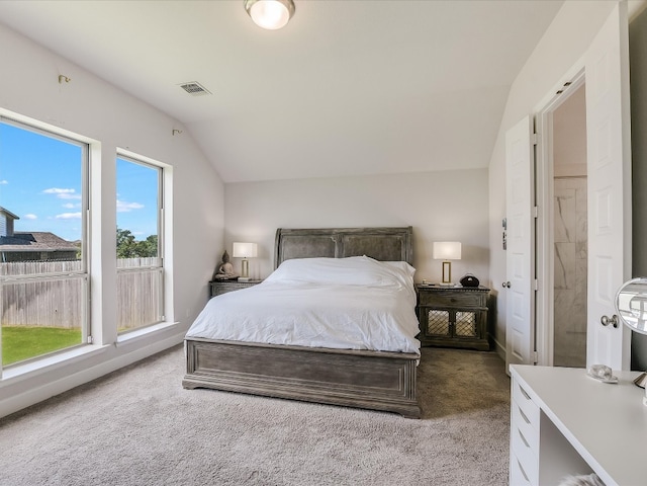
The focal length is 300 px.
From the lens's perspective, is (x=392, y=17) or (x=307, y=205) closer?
(x=392, y=17)

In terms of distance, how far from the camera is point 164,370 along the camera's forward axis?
10.1 feet

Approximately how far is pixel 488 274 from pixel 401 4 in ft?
11.2

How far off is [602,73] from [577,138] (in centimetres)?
210

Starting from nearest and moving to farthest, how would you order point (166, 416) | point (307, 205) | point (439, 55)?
point (166, 416) → point (439, 55) → point (307, 205)

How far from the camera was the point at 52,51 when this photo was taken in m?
2.53

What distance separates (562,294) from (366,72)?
3.12 metres

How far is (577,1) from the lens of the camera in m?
1.99

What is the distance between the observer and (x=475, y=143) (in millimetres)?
3861

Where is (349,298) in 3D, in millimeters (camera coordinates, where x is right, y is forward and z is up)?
(233, 2709, -498)

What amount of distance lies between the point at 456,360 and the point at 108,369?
364 cm

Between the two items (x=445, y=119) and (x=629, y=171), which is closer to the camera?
(x=629, y=171)

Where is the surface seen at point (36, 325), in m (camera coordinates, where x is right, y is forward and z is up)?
(-2.49, 2.61, -0.72)

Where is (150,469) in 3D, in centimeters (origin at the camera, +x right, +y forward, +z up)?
(-97, 168, -127)

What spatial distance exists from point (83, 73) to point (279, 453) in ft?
11.8

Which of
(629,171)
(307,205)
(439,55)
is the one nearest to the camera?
(629,171)

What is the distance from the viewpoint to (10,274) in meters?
2.40

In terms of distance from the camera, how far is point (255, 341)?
2.53 metres

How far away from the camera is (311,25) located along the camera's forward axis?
2.29 metres

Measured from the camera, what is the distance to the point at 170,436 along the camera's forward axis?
1970 millimetres

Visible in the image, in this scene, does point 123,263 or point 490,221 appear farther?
point 490,221

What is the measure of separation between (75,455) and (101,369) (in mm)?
1311

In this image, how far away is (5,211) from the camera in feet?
7.82
